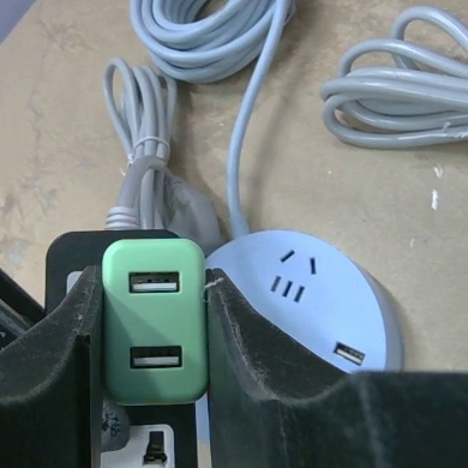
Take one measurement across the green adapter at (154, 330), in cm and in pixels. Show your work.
True size ≈ 3.9 cm
Edges: (153, 239), (155, 403)
Apparent size = √((155 - 153)² + (403 - 239)²) = 164 px
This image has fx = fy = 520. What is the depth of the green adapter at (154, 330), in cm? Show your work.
Depth = focal length · true size / apparent size = 520 · 3.9 / 164 = 12.4 cm
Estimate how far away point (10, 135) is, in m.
0.466
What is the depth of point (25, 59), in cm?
49.2
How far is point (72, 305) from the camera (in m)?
0.114
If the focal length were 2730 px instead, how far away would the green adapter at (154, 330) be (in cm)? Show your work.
Depth = focal length · true size / apparent size = 2730 · 3.9 / 164 = 64.9 cm
